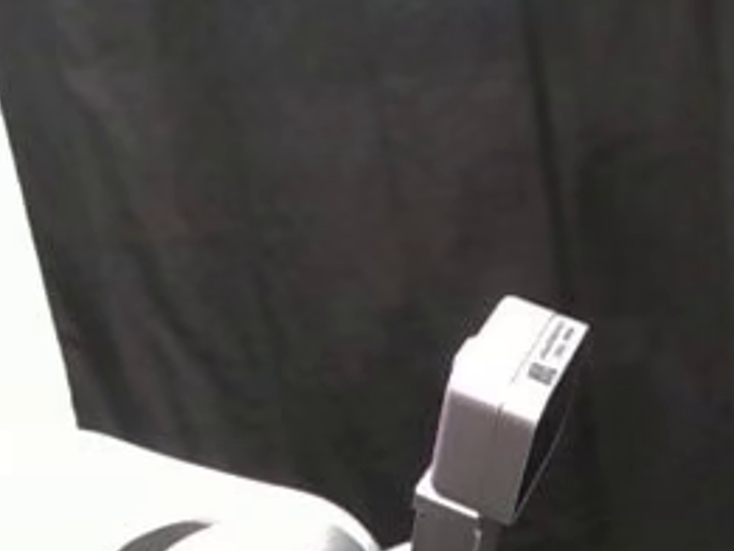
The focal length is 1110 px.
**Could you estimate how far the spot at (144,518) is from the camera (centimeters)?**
42.2

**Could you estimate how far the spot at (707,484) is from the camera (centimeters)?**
114.2

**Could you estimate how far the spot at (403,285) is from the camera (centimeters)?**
125.2

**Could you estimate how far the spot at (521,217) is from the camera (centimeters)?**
118.4

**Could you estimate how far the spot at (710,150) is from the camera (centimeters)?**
109.2

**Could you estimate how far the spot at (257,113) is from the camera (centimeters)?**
128.8

